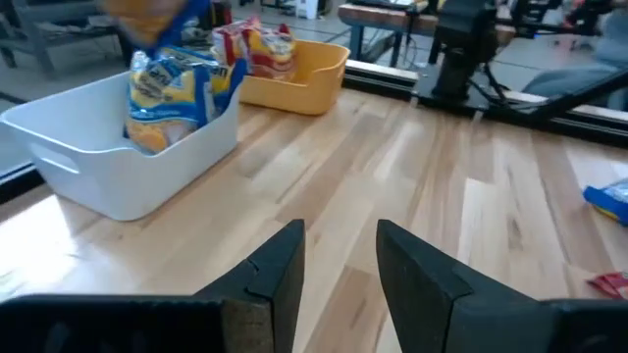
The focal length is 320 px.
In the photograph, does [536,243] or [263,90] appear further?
[263,90]

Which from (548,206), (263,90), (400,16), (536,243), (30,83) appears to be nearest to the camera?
(536,243)

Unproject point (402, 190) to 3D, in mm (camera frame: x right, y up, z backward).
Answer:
(97, -13, -358)

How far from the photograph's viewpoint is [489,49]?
484 mm

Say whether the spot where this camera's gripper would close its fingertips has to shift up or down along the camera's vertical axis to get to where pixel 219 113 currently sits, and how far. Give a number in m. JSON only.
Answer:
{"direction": "up", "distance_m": 0.093}

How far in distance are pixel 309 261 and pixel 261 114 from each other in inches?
11.57

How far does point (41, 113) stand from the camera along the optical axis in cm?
30.6

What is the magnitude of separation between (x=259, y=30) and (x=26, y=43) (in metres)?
3.390

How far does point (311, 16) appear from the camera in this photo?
5.286m

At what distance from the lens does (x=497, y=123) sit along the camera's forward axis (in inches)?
20.54

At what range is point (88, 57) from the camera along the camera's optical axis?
321.6 cm

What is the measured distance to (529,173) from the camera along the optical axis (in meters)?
0.404

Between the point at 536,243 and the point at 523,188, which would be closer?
the point at 536,243

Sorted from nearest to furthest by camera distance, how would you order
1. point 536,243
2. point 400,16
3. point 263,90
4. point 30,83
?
point 536,243
point 263,90
point 400,16
point 30,83

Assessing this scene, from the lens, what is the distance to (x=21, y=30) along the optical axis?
2.695 metres

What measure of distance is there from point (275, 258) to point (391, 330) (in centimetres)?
18.6

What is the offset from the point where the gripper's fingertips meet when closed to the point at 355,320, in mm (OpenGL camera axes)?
(19, -83, -119)

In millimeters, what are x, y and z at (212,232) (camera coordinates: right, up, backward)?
(-94, -49, -289)

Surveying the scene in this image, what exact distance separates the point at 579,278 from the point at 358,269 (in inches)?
7.56

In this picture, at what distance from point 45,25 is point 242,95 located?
356.3 cm

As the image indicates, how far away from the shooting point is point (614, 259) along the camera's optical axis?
0.957ft

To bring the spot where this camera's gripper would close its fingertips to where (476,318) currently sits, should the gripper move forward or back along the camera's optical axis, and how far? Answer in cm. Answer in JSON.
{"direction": "back", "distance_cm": 5.7}

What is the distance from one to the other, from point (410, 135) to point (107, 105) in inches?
15.57

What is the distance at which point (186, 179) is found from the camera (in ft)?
1.097

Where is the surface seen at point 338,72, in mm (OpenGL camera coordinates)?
(33, 159, -471)

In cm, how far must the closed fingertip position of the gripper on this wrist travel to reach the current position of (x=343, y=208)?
22.0

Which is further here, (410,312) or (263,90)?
(263,90)
